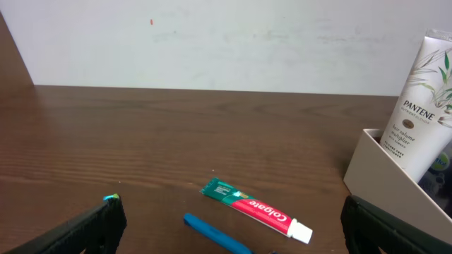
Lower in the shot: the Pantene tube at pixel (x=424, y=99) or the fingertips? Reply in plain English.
In the shot, the fingertips appear lower than the Pantene tube at pixel (x=424, y=99).
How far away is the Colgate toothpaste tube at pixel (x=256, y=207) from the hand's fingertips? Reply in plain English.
The Colgate toothpaste tube at pixel (x=256, y=207) is located 19.5 centimeters from the end effector's fingertips.
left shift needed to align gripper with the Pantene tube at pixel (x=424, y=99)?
No
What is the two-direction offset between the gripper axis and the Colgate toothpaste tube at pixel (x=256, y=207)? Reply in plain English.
The sideways and vertical offset from the gripper's axis to the Colgate toothpaste tube at pixel (x=256, y=207) is 3.4 centimeters right and 13.7 centimeters down.
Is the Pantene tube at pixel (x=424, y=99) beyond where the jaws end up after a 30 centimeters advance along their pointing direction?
No
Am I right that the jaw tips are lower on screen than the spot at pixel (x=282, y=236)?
No.
